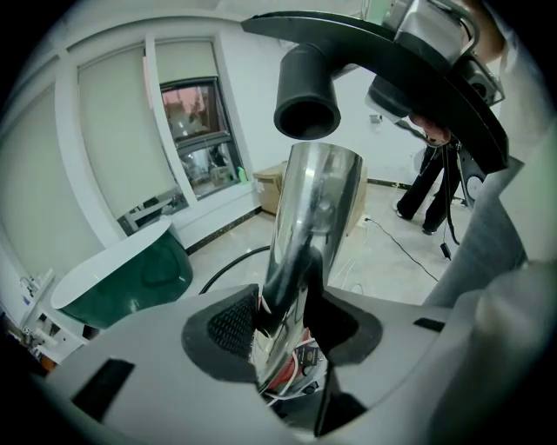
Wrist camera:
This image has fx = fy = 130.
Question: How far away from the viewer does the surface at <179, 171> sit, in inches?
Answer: around 41.5 in

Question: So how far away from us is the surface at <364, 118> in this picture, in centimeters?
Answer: around 143.0 cm

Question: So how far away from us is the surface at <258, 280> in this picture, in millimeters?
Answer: around 905 mm

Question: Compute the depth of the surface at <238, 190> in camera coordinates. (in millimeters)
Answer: around 1515 mm

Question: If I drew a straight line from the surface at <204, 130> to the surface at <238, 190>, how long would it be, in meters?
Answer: around 0.860 m

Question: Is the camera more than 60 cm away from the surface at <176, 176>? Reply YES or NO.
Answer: YES

